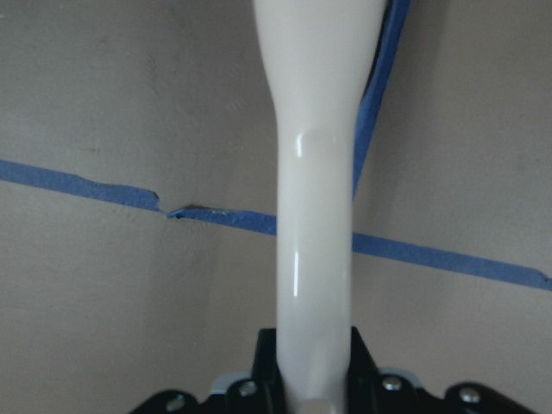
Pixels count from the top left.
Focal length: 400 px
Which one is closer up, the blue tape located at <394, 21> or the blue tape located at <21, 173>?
The blue tape located at <394, 21>.
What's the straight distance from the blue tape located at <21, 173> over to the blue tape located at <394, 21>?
17 centimetres.
